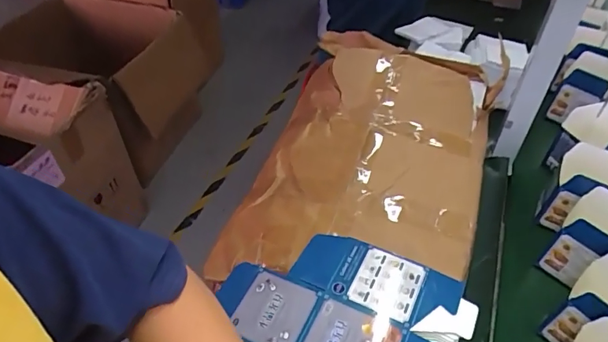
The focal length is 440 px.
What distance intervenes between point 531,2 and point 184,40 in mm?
1238

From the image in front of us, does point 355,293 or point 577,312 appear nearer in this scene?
point 355,293

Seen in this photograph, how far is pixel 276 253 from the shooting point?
0.571m

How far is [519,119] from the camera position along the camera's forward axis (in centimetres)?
74.4

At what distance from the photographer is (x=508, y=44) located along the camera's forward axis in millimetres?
912

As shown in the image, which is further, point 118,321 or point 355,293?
point 355,293

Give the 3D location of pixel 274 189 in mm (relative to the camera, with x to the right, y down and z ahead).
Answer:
(-44, 28, 656)

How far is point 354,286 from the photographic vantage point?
0.464 meters

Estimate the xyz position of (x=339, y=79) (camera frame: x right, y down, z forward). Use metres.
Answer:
(0.063, -0.163, 0.784)

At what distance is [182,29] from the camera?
171.1 cm

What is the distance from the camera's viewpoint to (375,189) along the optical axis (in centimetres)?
63.0

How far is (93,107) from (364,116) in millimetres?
814

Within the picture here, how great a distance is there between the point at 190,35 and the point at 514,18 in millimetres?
1168

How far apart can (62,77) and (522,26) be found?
121.1cm

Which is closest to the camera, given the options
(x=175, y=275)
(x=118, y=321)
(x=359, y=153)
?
(x=118, y=321)

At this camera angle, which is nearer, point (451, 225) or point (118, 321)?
point (118, 321)

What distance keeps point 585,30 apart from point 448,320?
0.726 meters

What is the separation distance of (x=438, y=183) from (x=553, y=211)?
0.670 feet

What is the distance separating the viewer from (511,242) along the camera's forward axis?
0.746 m

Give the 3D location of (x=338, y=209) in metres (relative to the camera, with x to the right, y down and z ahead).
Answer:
(0.047, 0.053, 0.604)

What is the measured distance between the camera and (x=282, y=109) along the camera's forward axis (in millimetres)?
1838

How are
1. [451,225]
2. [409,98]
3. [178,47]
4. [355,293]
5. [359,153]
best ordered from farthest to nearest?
[178,47]
[409,98]
[359,153]
[451,225]
[355,293]

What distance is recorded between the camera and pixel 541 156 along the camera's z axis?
0.812m
